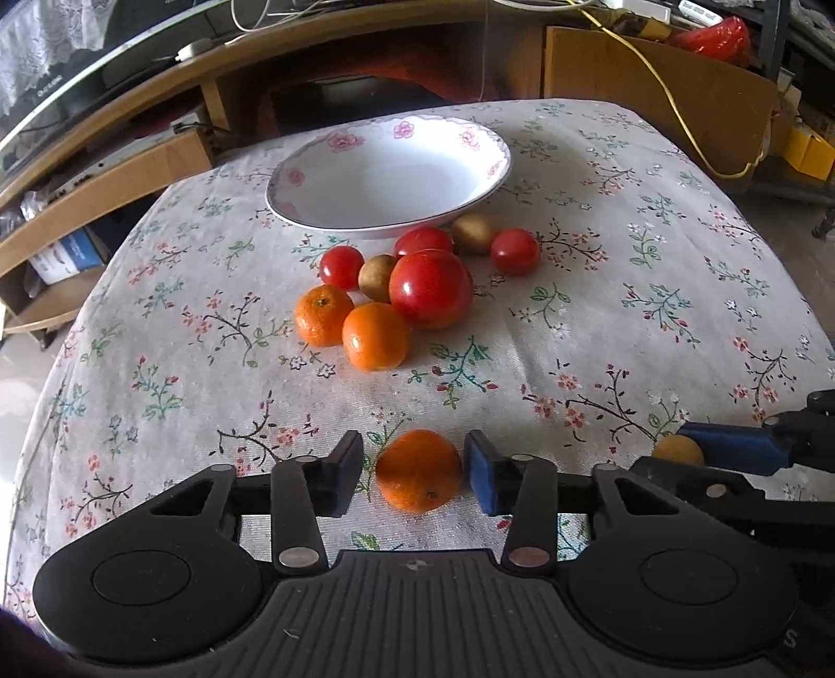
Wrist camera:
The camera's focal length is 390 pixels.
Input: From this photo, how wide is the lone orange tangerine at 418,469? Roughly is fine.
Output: 3 cm
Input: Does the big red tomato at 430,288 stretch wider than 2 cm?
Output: yes
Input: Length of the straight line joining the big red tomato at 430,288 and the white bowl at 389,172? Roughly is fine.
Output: 16 cm
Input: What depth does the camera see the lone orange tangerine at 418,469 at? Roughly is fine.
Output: 13 cm
